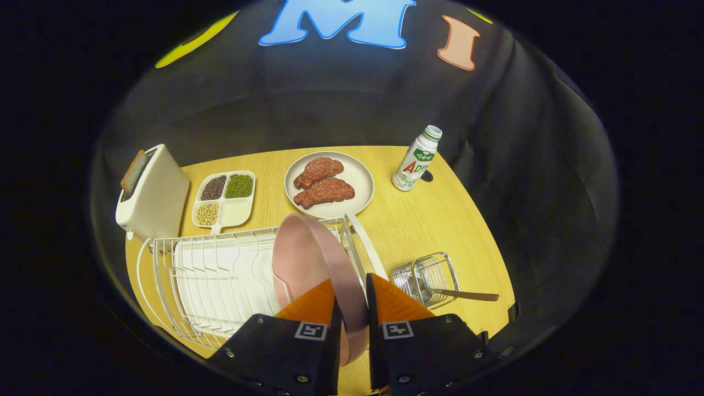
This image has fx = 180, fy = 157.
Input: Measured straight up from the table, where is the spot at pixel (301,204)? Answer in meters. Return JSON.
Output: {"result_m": 0.017}
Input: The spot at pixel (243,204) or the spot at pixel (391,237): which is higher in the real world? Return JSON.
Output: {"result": "spot at pixel (243,204)"}
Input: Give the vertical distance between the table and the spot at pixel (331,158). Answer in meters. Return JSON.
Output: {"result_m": 0.023}
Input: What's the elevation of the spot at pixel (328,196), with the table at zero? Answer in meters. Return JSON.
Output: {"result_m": 0.024}
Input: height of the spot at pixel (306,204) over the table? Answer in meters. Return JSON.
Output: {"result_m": 0.026}
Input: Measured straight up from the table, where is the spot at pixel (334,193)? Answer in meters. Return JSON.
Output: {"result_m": 0.023}
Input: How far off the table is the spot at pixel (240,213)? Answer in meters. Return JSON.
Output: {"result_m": 0.018}
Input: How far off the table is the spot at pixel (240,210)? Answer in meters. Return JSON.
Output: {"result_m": 0.019}
